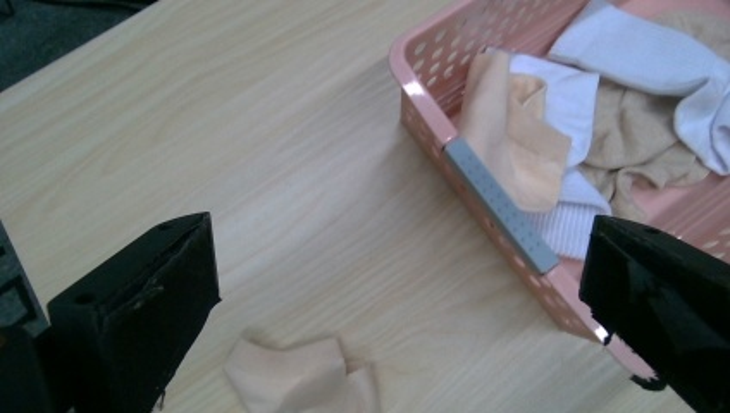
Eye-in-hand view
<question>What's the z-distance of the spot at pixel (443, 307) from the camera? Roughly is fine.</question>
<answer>26 cm</answer>
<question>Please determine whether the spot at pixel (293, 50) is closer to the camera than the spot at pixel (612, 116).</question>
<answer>no</answer>
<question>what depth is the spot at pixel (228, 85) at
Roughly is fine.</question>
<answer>30 cm</answer>
